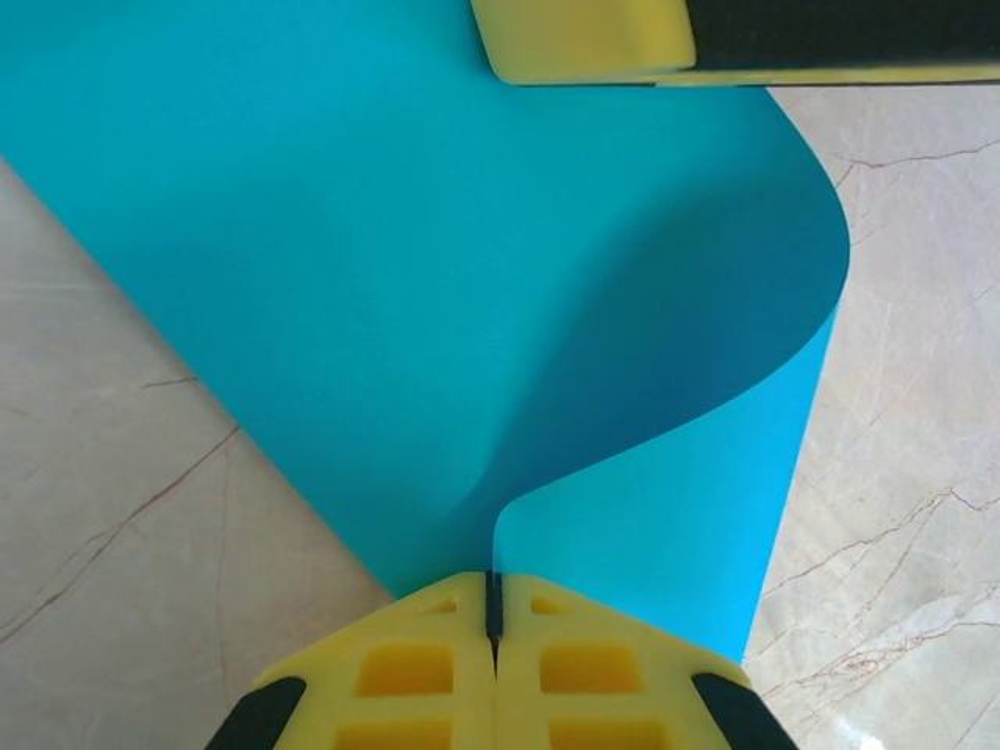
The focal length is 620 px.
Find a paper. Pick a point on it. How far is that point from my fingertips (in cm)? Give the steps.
Where the fingertips would meet: pixel (496, 609), depth ≈ 9.3 cm
Paper: pixel (377, 282), depth ≈ 8.3 cm
Forward = object depth − fingertip depth = 8.3 − 9.3 = -1.0 cm
Right of the fingertips ≈ -1.6 cm
Down from the fingertips ≈ -4.8 cm
Total distance = √(forward² + right² + down²) = √((-1.0)² + (-1.6)² + (-4.8)²) = 5.2 cm
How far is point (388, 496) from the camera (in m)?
0.087
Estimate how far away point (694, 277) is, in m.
0.107
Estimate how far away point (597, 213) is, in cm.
9.7
